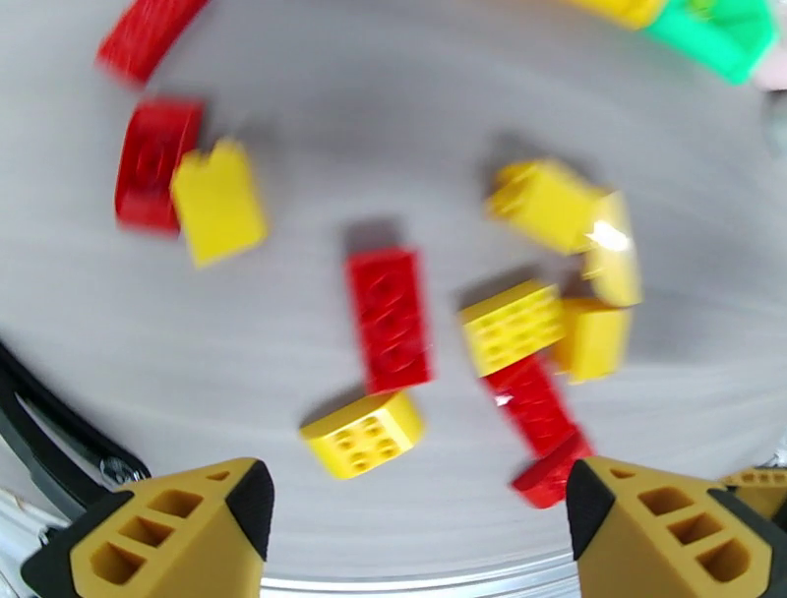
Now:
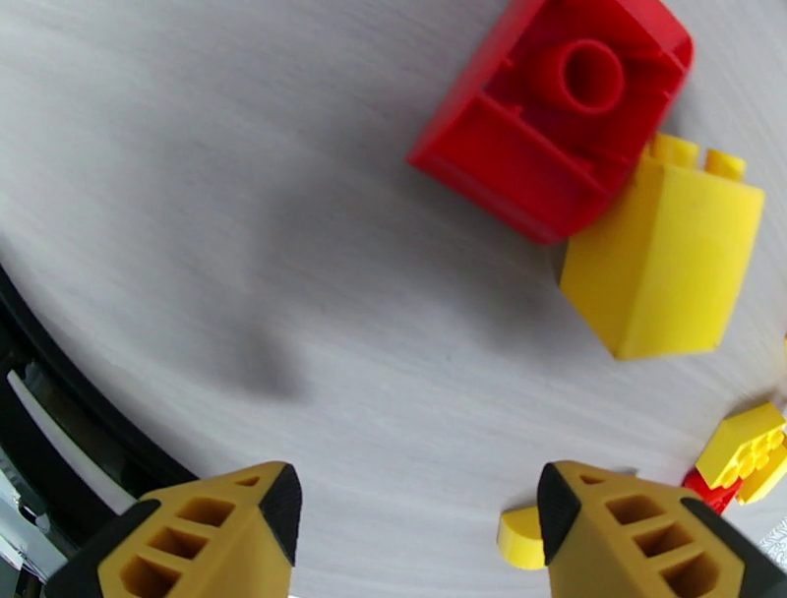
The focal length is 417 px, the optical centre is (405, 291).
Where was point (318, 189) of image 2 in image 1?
[100, 258]
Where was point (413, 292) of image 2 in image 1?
[146, 288]
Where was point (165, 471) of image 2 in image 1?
[92, 440]
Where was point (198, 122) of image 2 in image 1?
[58, 249]
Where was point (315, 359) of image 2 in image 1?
[126, 337]
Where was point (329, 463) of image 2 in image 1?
[160, 405]
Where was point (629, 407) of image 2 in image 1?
[317, 317]
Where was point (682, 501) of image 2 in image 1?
on the gripper
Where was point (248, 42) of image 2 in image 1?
[64, 212]
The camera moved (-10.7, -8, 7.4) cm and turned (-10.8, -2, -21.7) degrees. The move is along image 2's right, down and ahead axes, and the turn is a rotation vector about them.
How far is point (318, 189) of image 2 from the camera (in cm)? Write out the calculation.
Match in image 1: (100, 258)
Lens distortion: too large to triangulate
Depth by eye ≈ 8.3 cm
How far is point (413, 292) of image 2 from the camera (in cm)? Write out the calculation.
Match in image 1: (146, 288)
Lens distortion: too large to triangulate
Depth by eye ≈ 9.6 cm
